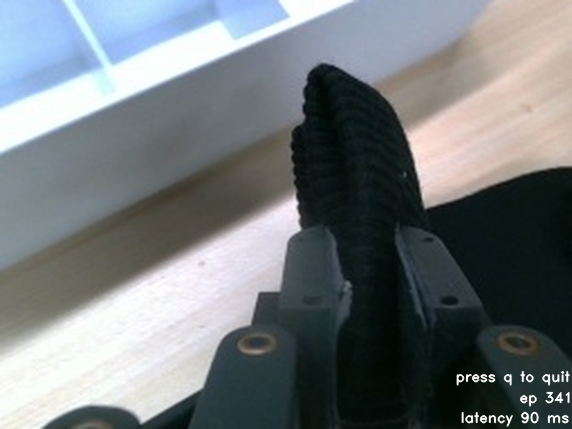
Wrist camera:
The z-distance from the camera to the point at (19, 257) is 18cm.
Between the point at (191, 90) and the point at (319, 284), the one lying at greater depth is the point at (191, 90).
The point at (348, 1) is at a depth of 14cm.
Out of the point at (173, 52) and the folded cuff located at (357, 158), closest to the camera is the folded cuff located at (357, 158).
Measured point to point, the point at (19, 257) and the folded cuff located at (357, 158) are 14cm apart.
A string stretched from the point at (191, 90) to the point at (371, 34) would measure 7cm.
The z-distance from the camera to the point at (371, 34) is 17cm.
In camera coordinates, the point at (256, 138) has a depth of 21cm.
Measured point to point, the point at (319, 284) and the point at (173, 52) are 17cm apart.
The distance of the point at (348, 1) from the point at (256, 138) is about 8cm.
